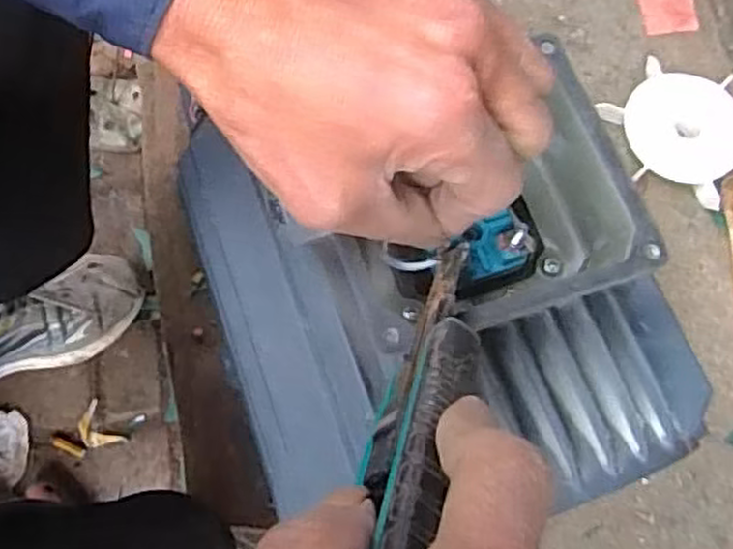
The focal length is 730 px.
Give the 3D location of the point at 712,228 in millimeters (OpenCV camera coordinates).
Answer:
(290, -38, 616)

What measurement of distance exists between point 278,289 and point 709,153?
16.23 inches

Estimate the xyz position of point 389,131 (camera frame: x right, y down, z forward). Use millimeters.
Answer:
(7, -42, 216)

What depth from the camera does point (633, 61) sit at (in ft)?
2.14

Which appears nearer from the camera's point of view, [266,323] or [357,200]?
[357,200]

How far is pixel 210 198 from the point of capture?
394mm

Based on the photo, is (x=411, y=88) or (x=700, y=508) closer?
(x=411, y=88)

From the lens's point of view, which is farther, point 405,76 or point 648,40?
point 648,40

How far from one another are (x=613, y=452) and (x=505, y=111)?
6.85 inches

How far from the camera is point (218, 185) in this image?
395 mm

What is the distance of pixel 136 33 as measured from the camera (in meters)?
0.22

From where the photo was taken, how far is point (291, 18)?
0.22 m

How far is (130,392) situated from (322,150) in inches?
22.88

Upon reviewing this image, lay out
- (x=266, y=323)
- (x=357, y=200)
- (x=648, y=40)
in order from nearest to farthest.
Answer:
(x=357, y=200) < (x=266, y=323) < (x=648, y=40)

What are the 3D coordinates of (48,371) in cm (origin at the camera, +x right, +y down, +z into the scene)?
(-32.0, 9.7, 73.3)

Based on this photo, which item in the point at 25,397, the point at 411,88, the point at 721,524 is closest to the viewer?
the point at 411,88

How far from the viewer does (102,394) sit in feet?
2.41

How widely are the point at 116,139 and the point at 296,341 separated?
536mm

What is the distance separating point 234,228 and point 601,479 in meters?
0.22

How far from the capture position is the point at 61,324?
2.244ft

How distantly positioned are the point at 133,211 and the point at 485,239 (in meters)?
0.57

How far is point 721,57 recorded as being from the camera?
653 mm

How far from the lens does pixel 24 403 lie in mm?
729
